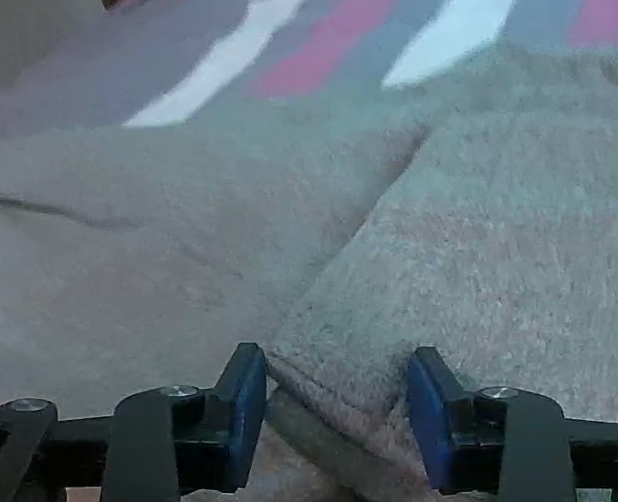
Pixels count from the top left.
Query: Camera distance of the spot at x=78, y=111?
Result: 48.2 centimeters
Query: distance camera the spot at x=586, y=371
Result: 13.3 centimeters
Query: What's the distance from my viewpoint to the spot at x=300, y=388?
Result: 14.7 centimeters
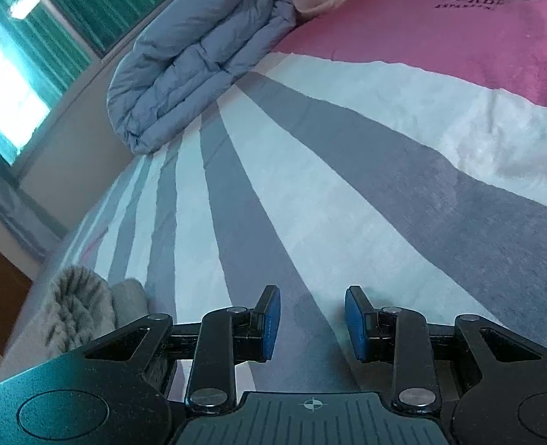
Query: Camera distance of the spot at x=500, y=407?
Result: 4.6 centimeters
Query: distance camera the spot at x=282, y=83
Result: 45.6 centimeters
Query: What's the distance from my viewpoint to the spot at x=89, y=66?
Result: 141.0 centimeters
